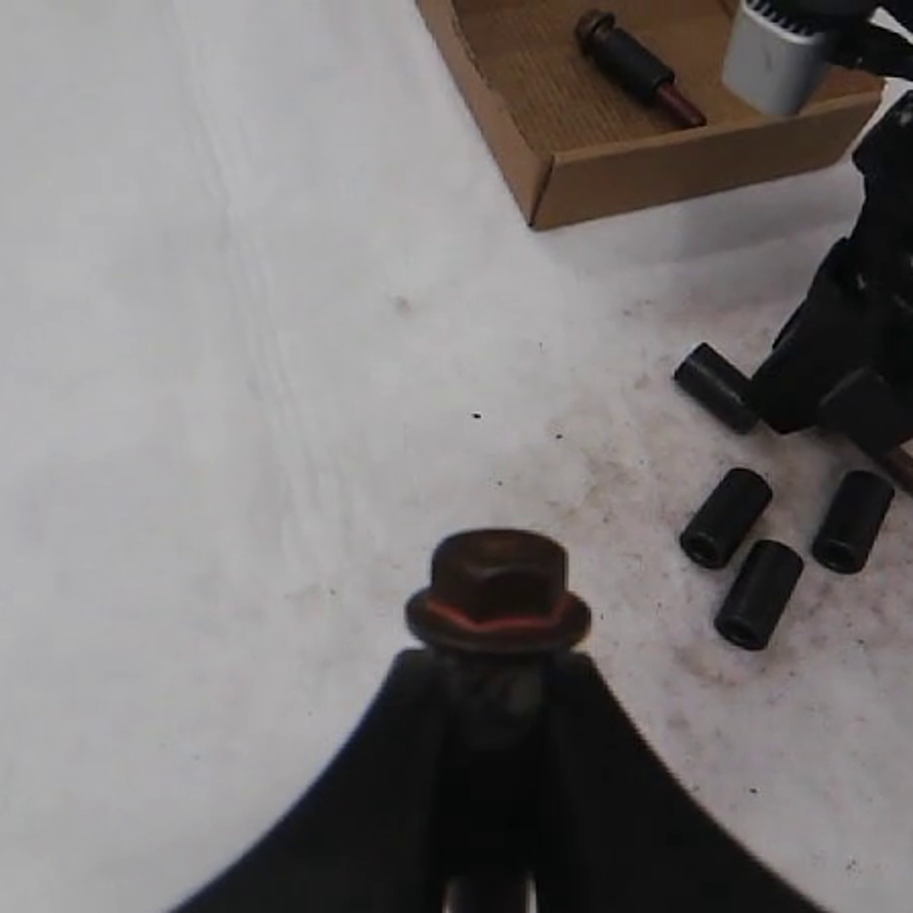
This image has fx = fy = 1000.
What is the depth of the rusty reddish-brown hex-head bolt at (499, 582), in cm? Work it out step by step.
Real span ≈ 1.3 cm
Edge pixels: (499, 530), (499, 653)
Span in the image = 653 − 530 = 123 px
Distance = focal length × real span ÷ span in the image = 1000 × 1.3 ÷ 123 = 10.6 cm
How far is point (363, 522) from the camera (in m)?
0.34
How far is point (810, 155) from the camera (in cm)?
43.4
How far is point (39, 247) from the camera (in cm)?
37.2
